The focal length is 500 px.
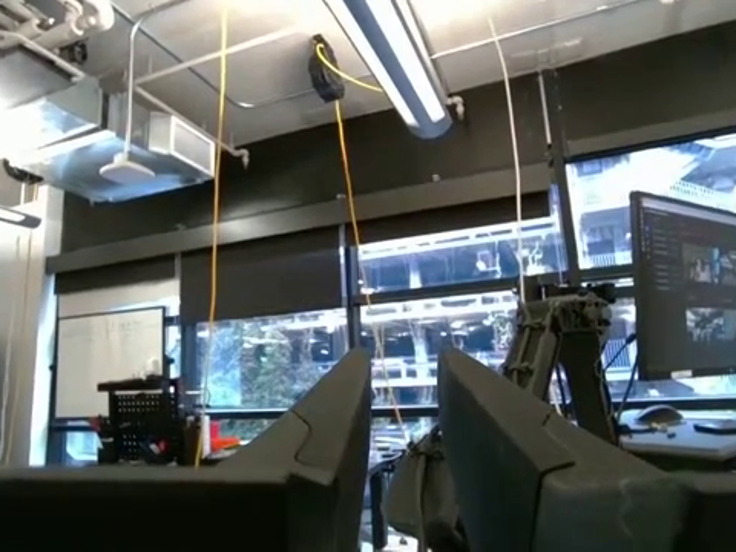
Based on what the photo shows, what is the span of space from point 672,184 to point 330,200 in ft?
6.607

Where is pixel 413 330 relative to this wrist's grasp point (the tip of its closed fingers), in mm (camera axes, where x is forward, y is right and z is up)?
(3071, 278, -328)

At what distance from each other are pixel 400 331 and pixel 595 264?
1.218 meters

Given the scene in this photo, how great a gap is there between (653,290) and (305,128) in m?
2.903

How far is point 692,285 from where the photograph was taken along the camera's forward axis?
0.969m

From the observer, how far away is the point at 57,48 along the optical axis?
235.1 cm

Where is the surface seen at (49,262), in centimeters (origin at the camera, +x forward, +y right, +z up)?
(385.3, -253.0, 10.4)

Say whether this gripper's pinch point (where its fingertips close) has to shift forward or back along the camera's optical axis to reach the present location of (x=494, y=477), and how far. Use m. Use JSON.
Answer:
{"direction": "back", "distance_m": 0.037}

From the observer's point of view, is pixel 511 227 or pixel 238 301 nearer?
pixel 511 227

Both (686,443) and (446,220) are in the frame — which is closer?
(686,443)

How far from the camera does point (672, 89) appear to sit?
2.730 m

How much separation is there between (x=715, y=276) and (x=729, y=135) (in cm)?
224.8

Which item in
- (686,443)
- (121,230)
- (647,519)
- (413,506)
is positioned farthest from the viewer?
(121,230)

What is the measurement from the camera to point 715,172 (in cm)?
273.3

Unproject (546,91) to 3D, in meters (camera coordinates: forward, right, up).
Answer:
(2.916, 1.039, 1.076)

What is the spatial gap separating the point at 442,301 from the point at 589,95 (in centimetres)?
145.9

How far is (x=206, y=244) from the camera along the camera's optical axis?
3523 mm

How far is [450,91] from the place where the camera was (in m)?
3.111

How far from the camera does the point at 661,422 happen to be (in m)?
1.175

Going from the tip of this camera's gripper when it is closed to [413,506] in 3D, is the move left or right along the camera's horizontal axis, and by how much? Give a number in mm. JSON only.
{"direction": "right", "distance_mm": 26}

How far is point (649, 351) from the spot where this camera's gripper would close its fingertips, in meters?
0.935

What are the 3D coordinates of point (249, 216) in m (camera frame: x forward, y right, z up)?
(3.468, -0.836, 0.413)

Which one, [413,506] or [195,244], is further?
[195,244]

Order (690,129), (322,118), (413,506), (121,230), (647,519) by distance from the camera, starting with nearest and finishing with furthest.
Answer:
(647,519), (413,506), (690,129), (322,118), (121,230)

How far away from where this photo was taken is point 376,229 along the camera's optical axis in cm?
328.0

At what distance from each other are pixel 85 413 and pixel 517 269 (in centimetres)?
323.5

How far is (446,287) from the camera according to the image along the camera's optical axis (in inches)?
122.83
